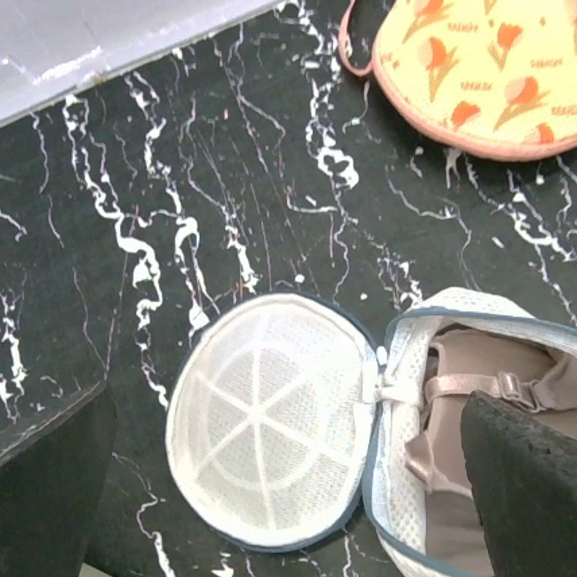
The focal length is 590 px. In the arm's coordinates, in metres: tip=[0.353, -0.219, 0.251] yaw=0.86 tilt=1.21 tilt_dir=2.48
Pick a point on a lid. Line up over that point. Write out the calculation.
Lid: pixel (272, 391)
Where the gripper would land: (340, 472)
Offset right in the picture ≈ -0.041 m
Offset up in the picture ≈ 0.049 m
Picture right, in the arm's axes = (cos(yaw), sin(yaw)) = (cos(0.86), sin(0.86)) = (0.652, 0.758)
Picture up, in the arm's axes = (-sin(yaw), cos(yaw)) = (-0.758, 0.652)
Move = offset right × picture right + offset up × picture up = -0.041 × (0.652, 0.758) + 0.049 × (-0.758, 0.652) = (-0.064, 0.001) m
Goal = tip + move = (0.353, -0.219) + (-0.064, 0.001) = (0.289, -0.218) m
Distance to move = √((-0.064)² + 0.001²) = 0.064 m
Lined up already (within 0.02 m)? 0.064 ≥ 0.02, so no
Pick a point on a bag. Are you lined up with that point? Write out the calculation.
Bag: pixel (499, 70)
Where the gripper would land: (340, 472)
Offset right in the picture ≈ 0.121 m
Offset up in the picture ≈ 0.277 m
Picture right, in the arm's axes = (cos(yaw), sin(yaw)) = (cos(0.86), sin(0.86)) = (0.652, 0.758)
Picture up, in the arm's axes = (-sin(yaw), cos(yaw)) = (-0.758, 0.652)
Move = offset right × picture right + offset up × picture up = 0.121 × (0.652, 0.758) + 0.277 × (-0.758, 0.652) = (-0.131, 0.272) m
Goal = tip + move = (0.353, -0.219) + (-0.131, 0.272) = (0.222, 0.053) m
Distance to move = √((-0.131)² + 0.272²) = 0.302 m
Lined up (within 0.02 m)? 0.302 ≥ 0.02, so no
